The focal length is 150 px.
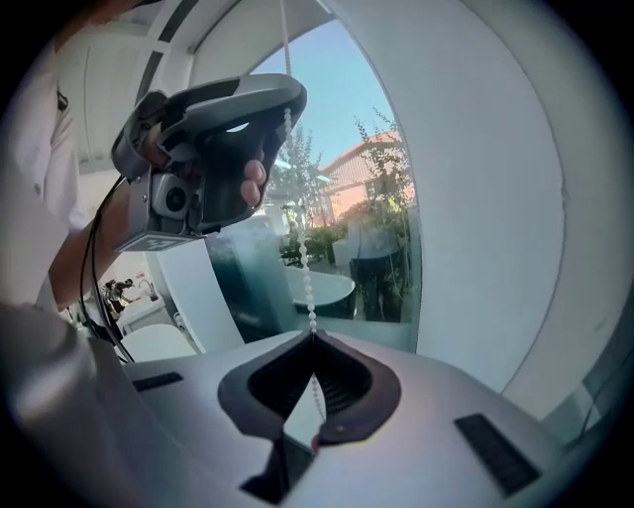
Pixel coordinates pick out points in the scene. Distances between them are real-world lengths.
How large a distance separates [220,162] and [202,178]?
0.061 ft

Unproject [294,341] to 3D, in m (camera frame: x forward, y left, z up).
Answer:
(0.086, 0.014, -0.054)

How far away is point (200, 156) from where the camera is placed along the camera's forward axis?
0.281ft

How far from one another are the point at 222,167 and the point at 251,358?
130mm

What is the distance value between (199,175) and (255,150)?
48 millimetres

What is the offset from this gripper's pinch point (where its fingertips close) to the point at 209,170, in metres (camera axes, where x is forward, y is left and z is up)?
(-0.015, 0.075, 0.118)

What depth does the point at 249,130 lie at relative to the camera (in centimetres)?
8.8

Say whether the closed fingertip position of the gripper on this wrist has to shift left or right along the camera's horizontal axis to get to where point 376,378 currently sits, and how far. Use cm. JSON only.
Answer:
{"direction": "right", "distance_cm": 3.3}

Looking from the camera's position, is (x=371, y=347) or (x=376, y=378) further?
(x=371, y=347)

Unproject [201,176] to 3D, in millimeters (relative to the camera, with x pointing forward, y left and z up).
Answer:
(91, 89, 61)

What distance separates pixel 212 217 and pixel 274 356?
112 mm

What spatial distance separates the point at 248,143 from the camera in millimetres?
91

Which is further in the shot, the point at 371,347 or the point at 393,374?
the point at 371,347

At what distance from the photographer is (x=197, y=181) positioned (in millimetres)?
91

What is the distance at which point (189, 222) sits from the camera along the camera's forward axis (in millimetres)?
100

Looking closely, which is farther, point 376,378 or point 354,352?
point 354,352

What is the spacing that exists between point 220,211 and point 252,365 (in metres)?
0.111

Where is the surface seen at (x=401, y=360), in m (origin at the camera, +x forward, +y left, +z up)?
(0.061, -0.043, -0.054)

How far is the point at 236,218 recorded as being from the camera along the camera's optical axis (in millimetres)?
114

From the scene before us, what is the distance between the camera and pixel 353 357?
0.225 ft

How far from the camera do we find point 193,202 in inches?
3.78

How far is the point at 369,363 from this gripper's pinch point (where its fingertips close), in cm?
5.5

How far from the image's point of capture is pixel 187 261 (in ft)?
1.772
